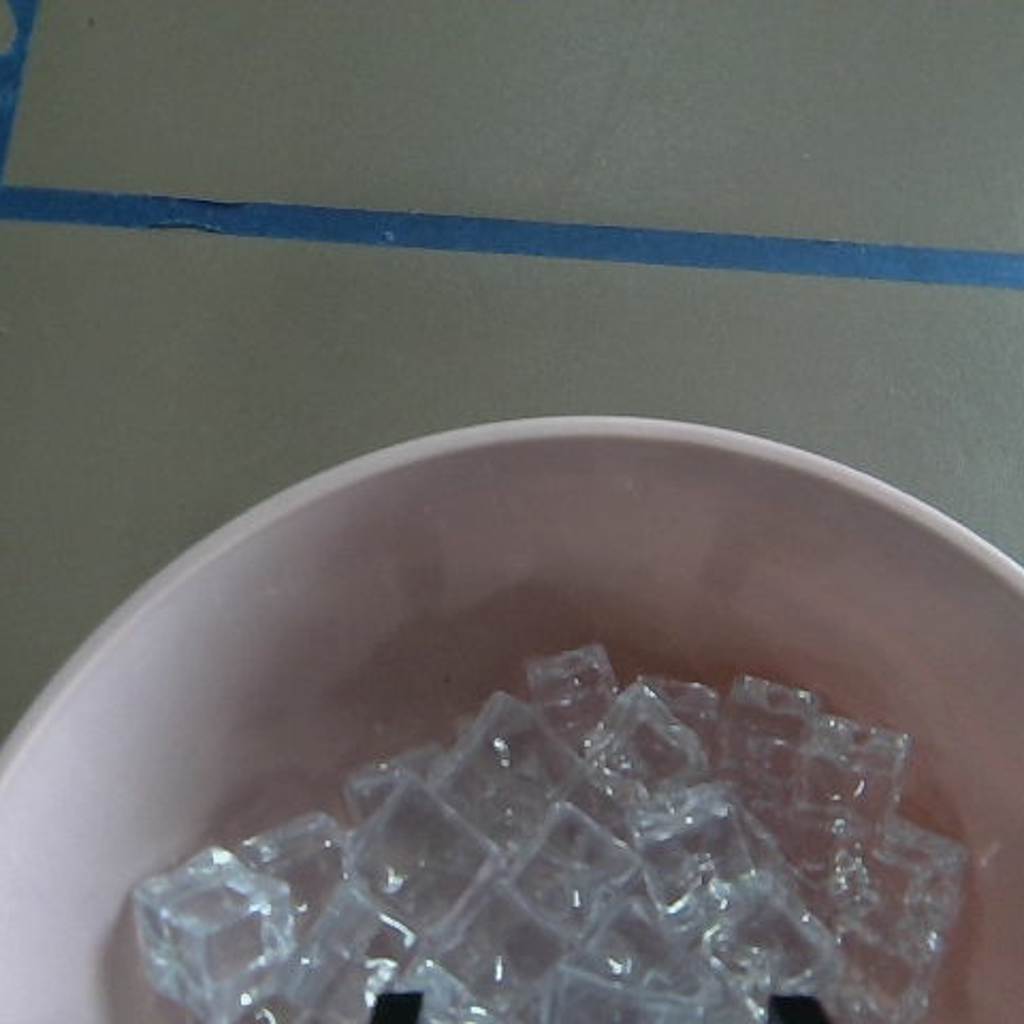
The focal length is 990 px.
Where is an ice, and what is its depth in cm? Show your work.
Pixel: (214, 922)
Edge pixels: (141, 951), (290, 921)
Size in pixels = sqrt((290 - 141)^2 + (951 - 921)^2) = 152 px
Real size: about 2.8 cm
Depth = focal length * real size / size in pixels = 990 * 2.8 / 152 = 18.2 cm
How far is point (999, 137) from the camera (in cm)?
27.3
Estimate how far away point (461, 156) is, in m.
0.27
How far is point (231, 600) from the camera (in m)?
0.16
